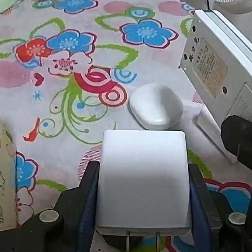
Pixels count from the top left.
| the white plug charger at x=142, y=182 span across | 3.8 cm |
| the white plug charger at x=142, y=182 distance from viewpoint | 10.1 cm |
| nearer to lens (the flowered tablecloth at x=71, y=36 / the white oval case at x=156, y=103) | the white oval case |
